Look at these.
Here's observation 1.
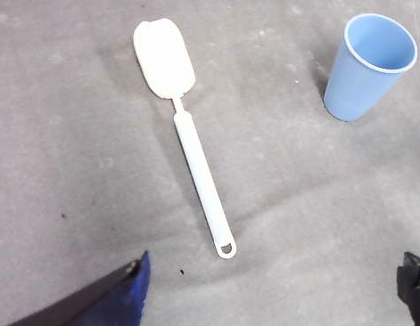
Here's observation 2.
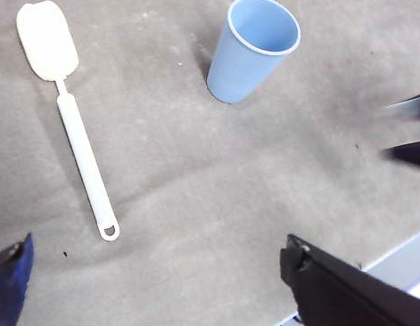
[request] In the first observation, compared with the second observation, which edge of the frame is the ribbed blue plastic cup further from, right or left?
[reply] Left
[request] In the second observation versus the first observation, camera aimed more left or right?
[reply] Right
